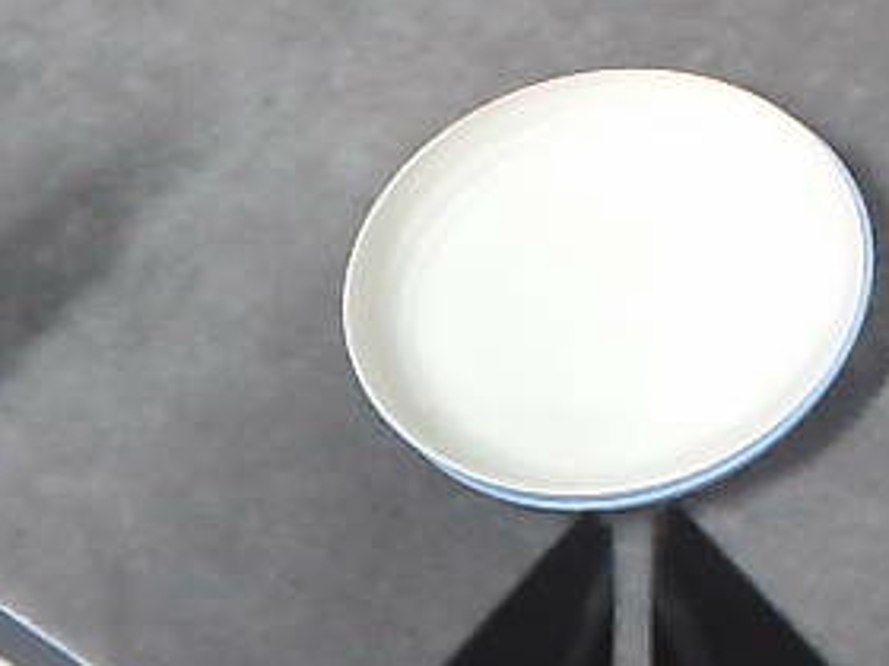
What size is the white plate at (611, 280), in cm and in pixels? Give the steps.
Physical span ≈ 20.9 cm
Edge pixels: (344, 288), (868, 288)
Span in pixels = 868 - 344 = 524 px
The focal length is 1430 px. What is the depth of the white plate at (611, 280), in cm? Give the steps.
Distance from the camera = focal length * physical span / span in pixels = 1430 * 20.9 / 524 = 57.0 cm
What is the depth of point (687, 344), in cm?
53.7
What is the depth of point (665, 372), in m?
0.53
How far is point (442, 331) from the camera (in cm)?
57.0
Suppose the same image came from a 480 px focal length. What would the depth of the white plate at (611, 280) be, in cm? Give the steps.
Distance from the camera = focal length * physical span / span in pixels = 480 * 20.9 / 524 = 19.1 cm
